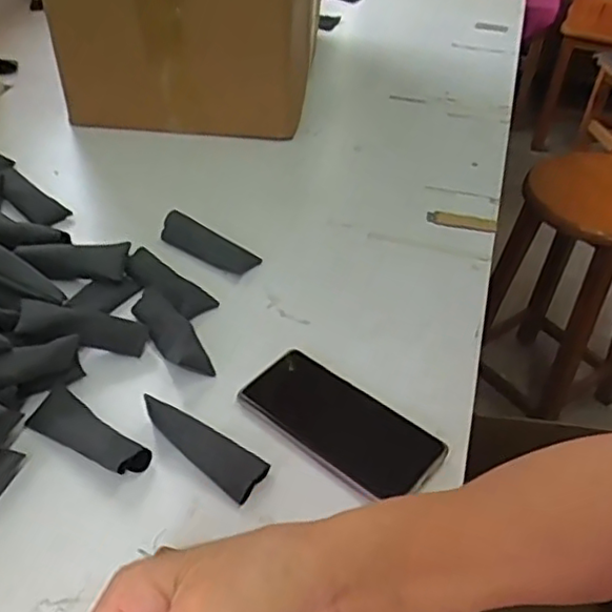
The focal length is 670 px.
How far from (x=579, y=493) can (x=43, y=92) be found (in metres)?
0.813

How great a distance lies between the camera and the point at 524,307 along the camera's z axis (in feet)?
5.058

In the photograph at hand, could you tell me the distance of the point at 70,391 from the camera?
1.789ft

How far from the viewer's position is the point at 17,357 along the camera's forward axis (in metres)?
0.506

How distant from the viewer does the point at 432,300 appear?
2.150 feet

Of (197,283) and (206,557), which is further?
(197,283)

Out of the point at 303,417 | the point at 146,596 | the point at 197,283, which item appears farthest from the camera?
the point at 197,283

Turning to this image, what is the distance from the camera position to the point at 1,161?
806mm

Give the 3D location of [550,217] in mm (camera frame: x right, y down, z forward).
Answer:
(438, -158, 1206)

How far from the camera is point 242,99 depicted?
0.870m

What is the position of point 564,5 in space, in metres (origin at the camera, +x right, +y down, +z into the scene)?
(0.822, -0.954, 2.177)

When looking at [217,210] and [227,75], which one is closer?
[217,210]

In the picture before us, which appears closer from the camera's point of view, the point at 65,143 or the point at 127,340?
the point at 127,340

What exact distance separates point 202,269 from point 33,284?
16.3 centimetres

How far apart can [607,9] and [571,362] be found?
4.068ft

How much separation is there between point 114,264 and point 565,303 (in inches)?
58.55

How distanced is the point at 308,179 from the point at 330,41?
40.7 cm

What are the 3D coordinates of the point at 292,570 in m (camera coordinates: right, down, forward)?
(-0.005, 0.094, 0.234)

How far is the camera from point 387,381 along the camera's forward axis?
0.562 meters

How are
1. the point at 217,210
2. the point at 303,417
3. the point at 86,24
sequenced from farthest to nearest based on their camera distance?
1. the point at 86,24
2. the point at 217,210
3. the point at 303,417

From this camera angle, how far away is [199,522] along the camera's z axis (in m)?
0.469

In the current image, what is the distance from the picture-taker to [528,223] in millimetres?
1219

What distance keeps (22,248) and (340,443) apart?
36.6cm
